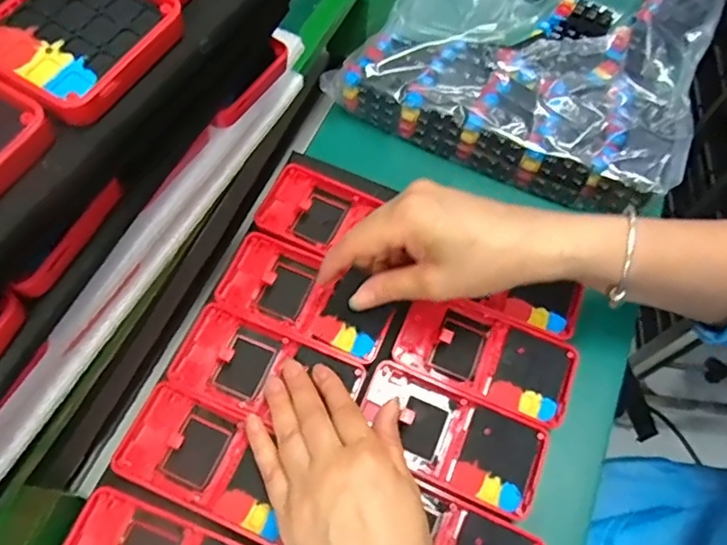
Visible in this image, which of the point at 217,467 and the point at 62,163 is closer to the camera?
the point at 62,163

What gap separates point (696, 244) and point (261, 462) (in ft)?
0.983

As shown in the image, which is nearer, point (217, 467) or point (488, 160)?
point (217, 467)

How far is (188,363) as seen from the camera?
1.280 ft

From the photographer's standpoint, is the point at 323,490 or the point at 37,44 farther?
the point at 323,490

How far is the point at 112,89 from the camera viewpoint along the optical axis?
0.198 metres

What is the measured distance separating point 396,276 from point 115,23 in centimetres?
21.7

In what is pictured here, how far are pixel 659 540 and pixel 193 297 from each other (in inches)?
15.19

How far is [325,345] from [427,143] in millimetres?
204

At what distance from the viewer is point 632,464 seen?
1.650ft

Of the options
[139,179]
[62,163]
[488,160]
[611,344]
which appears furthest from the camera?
[488,160]

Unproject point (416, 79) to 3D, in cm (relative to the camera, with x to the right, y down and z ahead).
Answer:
(4.5, -16.4, 48.5)

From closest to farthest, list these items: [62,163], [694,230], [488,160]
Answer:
[62,163] → [694,230] → [488,160]

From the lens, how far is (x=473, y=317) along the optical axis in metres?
0.417

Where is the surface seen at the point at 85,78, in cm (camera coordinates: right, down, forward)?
(-9.7, -6.8, 20.0)

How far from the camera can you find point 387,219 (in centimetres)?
34.4

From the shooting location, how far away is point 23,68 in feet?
0.646

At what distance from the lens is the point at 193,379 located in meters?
0.387

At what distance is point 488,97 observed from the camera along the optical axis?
480 mm

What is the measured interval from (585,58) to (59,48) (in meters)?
0.453

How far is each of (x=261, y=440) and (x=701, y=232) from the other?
306 millimetres

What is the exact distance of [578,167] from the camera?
0.449 m

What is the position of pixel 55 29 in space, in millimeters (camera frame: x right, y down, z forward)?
(-111, -87, 205)
